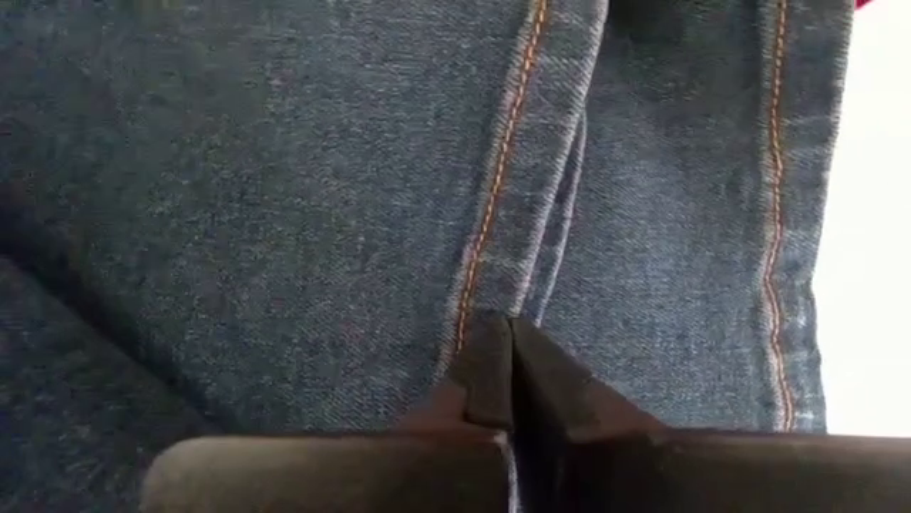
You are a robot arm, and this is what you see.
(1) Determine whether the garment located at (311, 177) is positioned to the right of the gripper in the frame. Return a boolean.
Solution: false
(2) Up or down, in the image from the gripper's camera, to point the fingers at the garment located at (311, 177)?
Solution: up
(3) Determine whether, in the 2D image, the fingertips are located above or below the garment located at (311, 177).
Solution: below
